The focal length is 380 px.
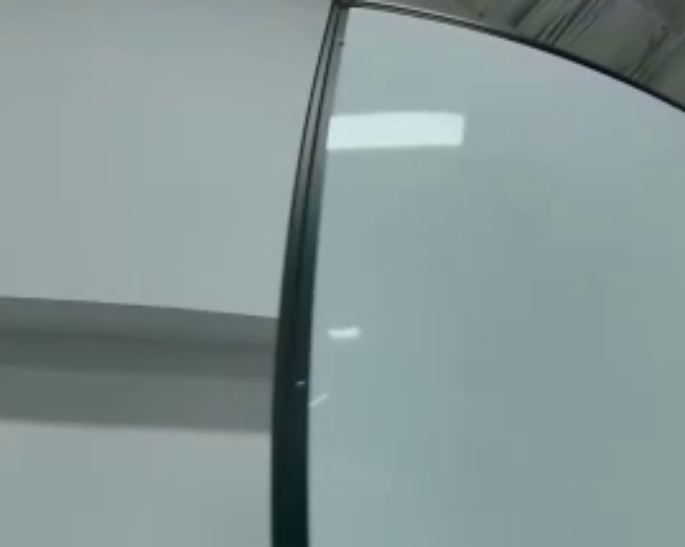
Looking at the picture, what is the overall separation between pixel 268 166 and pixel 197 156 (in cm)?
12.7

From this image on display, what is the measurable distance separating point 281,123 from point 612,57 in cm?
187.8

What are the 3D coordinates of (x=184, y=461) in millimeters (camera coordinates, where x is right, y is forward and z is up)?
(-283, 610, -296)

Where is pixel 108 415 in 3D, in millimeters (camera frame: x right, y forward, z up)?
(-406, 613, -210)

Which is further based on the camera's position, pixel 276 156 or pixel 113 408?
pixel 276 156

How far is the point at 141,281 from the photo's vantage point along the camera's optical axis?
0.58m

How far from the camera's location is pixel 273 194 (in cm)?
72.8

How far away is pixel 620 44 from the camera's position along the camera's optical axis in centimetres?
160.2

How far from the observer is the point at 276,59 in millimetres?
942

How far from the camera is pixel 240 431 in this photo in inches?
26.05

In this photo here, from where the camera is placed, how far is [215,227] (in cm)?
66.2

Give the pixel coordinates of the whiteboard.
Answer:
[571,329]

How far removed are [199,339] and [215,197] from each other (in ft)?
0.79

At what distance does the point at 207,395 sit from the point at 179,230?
28.0cm

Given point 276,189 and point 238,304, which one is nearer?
point 238,304

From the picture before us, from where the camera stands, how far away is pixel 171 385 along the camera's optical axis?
67.1cm

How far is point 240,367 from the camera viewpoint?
0.72 m
